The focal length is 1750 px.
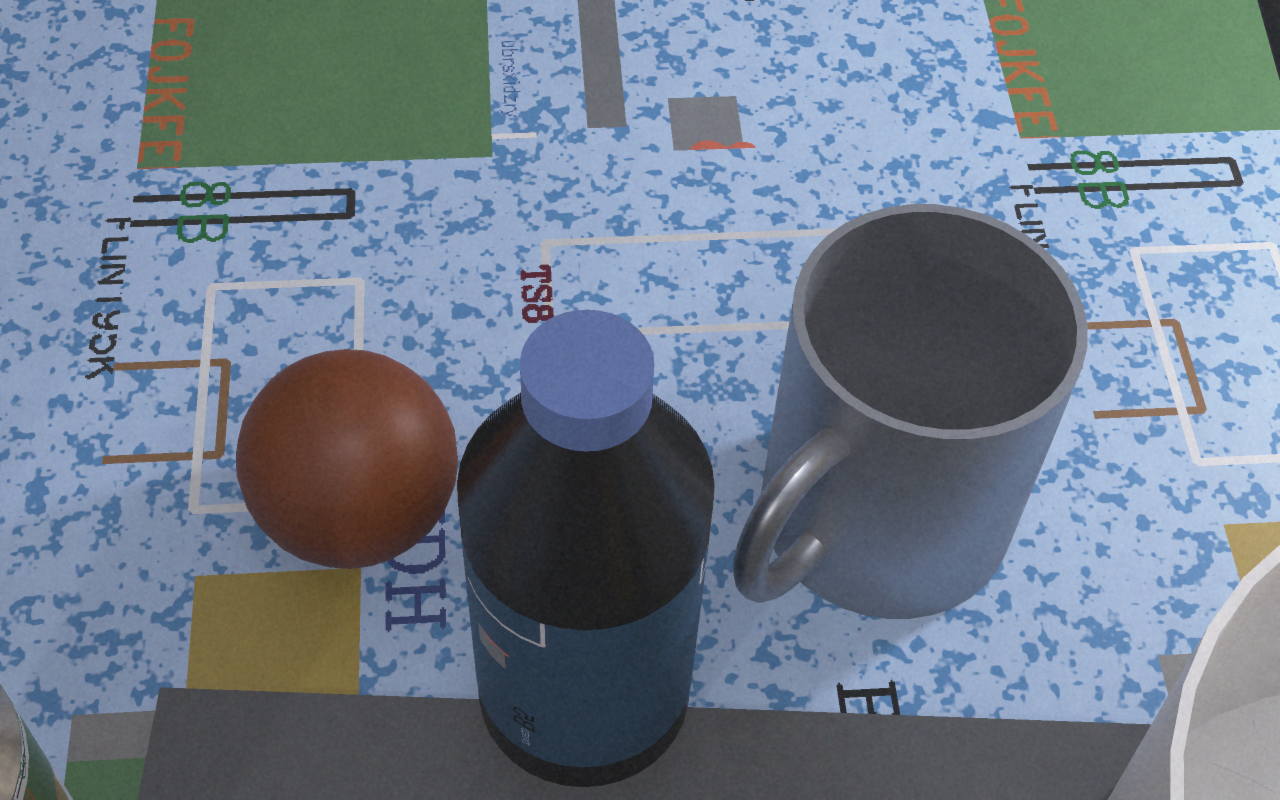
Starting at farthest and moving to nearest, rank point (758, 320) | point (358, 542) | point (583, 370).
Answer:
point (758, 320), point (358, 542), point (583, 370)

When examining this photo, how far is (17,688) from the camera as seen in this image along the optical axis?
1.712ft

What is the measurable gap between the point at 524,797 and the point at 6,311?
254 mm

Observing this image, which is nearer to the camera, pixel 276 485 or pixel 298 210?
pixel 276 485

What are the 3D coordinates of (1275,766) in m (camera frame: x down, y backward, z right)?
(0.108, -0.514, 0.187)

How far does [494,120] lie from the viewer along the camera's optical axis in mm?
659

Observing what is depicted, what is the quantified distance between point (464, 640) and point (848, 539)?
122 mm

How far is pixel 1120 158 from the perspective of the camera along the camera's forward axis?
0.657 metres

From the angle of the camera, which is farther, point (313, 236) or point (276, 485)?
point (313, 236)

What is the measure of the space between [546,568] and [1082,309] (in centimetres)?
17.6

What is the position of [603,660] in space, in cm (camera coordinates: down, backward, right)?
(6.6, -44.1, -0.9)

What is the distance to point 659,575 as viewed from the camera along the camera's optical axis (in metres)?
0.416

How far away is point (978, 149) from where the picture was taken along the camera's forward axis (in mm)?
658

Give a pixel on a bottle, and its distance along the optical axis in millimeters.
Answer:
[585, 555], 407 millimeters

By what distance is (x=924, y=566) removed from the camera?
0.517 meters

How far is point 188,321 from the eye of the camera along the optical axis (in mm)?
601

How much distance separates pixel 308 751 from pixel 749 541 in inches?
5.78

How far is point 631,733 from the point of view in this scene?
1.589 feet
